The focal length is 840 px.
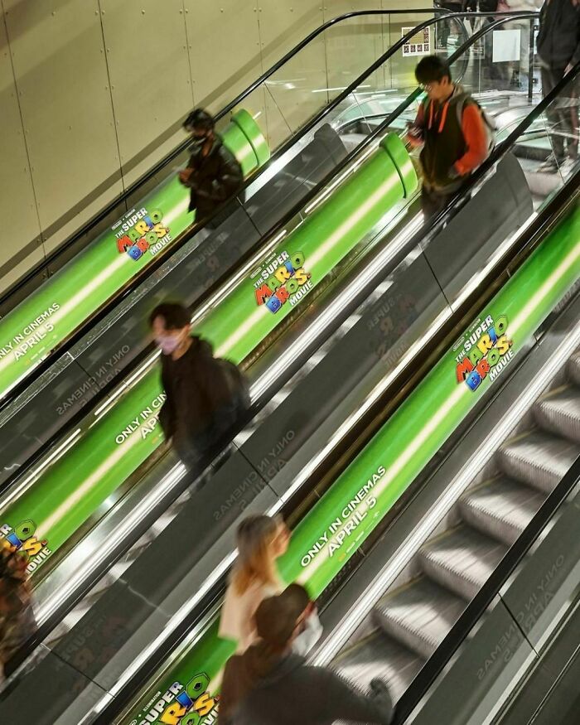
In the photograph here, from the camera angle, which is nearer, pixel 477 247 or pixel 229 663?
pixel 229 663

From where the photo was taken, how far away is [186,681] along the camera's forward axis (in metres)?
3.42

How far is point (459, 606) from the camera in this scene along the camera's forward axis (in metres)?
3.68

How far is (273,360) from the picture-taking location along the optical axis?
5137mm

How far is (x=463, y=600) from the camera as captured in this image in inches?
145

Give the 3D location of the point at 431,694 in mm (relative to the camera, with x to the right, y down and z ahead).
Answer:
(460, 1083, 2742)

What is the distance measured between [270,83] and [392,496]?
213 inches

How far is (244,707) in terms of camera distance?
2609 mm

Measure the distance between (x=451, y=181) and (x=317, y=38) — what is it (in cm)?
466

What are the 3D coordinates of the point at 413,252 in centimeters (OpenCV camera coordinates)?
(67, -59, 453)

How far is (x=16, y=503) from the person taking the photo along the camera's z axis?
4.39m

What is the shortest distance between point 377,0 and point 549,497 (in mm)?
7907

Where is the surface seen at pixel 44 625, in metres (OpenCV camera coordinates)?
(-1.06, 1.13, 3.62)

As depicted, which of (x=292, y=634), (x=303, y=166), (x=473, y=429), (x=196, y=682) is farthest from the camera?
(x=303, y=166)

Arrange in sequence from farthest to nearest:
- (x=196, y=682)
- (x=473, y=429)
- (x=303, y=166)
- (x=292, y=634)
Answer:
(x=303, y=166), (x=473, y=429), (x=196, y=682), (x=292, y=634)

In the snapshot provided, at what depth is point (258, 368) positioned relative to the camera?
508 centimetres

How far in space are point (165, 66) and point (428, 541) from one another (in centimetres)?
592

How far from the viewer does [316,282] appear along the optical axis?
18.5 feet

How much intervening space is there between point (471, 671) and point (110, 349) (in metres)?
3.69

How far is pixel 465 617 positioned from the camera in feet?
8.93

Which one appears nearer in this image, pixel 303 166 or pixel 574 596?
pixel 574 596

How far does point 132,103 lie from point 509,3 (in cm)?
497

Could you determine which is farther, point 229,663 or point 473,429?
point 473,429
